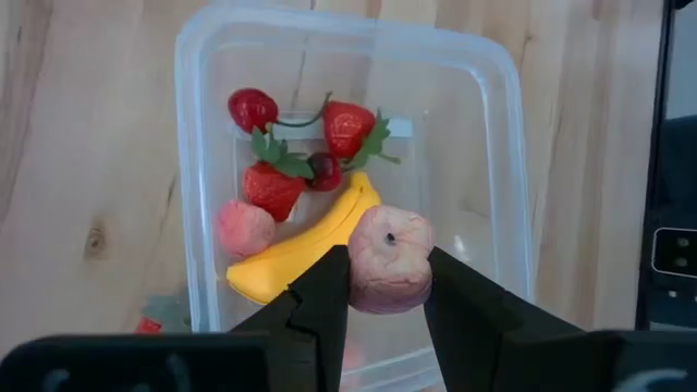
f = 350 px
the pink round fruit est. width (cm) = 2.1
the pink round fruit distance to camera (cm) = 8.9
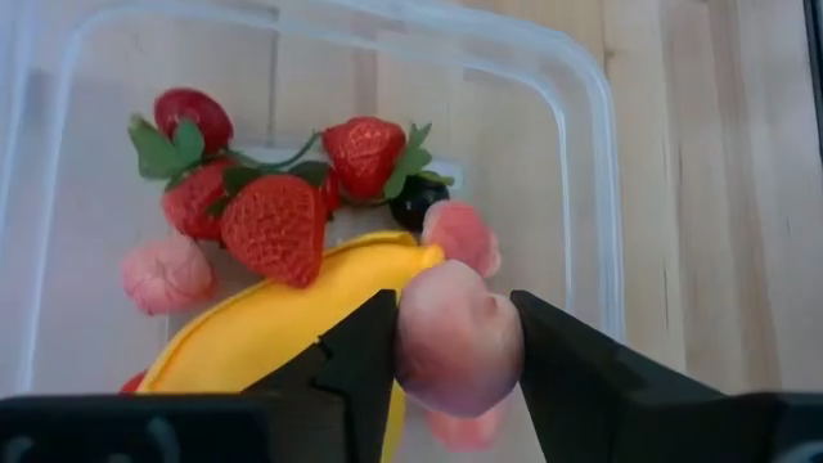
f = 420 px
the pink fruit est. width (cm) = 2.7
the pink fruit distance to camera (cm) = 8.7
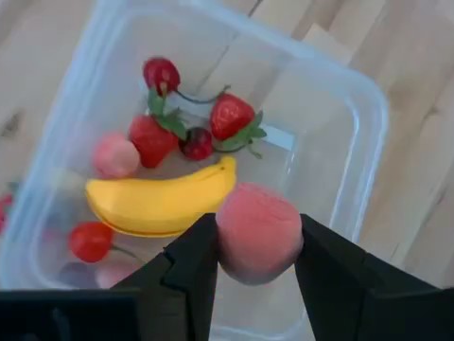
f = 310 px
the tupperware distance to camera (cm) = 24.0
